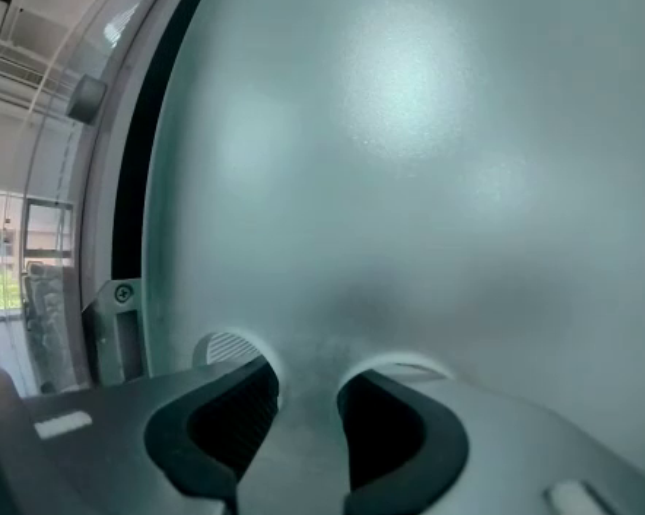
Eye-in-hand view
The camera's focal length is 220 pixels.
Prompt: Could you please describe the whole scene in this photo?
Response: A smooth, pale grey-green surface with soft light reflections fills most of the view, and a two-fingered gripper reaches up from the bottom edge. On the left there is a metal bracket with a screw beside a dark vertical strip. Beyond a curved, see-through edge at the far left, part of a bright room with a window is visible.

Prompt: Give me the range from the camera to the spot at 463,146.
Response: about 9.0 centimetres

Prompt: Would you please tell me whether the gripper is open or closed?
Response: The gripper is open, with a gap between its two fingers.

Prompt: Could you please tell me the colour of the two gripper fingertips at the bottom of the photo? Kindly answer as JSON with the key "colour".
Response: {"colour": "black"}

